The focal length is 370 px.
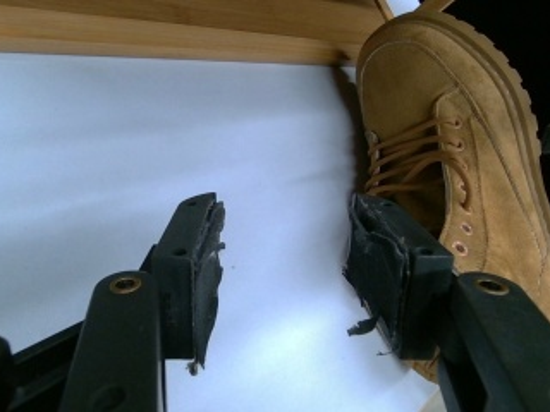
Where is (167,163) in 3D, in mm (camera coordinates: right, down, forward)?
(-63, -25, 217)

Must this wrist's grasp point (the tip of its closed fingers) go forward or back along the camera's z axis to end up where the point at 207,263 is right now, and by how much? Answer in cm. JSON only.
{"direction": "back", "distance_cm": 2.8}

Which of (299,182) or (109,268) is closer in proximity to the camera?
(109,268)

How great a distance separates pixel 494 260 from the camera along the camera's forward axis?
0.225 m

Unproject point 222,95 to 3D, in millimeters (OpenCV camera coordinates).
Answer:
(-37, -79, 263)

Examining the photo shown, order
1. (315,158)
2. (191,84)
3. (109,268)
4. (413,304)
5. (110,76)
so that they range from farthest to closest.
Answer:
(315,158), (191,84), (110,76), (109,268), (413,304)

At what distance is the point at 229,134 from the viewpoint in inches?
9.96

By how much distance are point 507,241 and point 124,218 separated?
22.9 centimetres

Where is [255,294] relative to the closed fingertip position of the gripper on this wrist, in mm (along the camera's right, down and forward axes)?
(-15, 45, 106)

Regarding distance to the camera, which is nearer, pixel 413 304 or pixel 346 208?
pixel 413 304

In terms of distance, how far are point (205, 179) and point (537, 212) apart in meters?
0.224

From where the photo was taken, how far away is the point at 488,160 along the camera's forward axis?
256 millimetres

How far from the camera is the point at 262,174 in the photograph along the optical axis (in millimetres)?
258

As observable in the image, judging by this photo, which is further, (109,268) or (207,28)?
(207,28)

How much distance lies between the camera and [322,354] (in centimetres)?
23.3

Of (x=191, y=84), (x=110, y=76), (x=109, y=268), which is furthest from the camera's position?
(x=191, y=84)

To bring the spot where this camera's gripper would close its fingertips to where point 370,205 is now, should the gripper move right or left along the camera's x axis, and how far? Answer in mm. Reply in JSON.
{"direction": "right", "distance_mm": 22}

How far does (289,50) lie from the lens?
314mm

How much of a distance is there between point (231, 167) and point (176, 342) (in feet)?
0.576

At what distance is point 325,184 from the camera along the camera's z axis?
293 mm

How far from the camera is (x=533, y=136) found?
0.272 m

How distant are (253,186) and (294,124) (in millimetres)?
76

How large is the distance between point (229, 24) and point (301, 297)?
0.685 ft

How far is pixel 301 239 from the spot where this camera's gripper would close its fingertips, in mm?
145

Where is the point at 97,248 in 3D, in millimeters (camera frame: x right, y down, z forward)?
(-87, 21, 177)

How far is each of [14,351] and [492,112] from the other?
1.013ft

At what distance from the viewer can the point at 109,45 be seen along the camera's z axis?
0.213m
